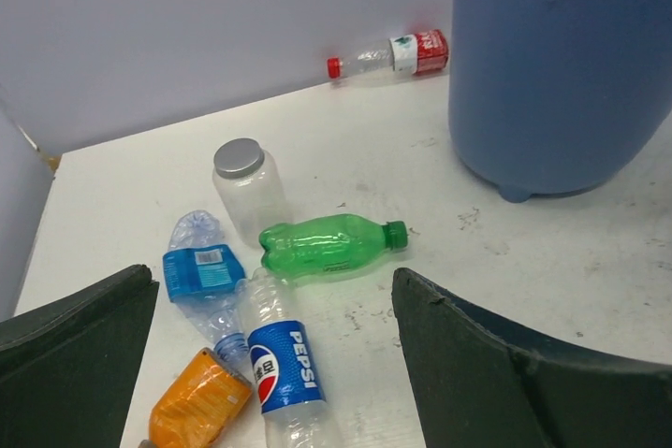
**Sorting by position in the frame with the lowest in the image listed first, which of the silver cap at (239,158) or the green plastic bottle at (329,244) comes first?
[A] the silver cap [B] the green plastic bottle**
[B] the green plastic bottle

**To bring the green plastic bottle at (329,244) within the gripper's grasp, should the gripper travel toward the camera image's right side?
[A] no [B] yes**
[B] yes

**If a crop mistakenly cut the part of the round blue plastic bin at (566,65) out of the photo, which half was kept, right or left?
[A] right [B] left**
[B] left

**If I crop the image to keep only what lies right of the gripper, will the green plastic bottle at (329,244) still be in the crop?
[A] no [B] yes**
[B] yes

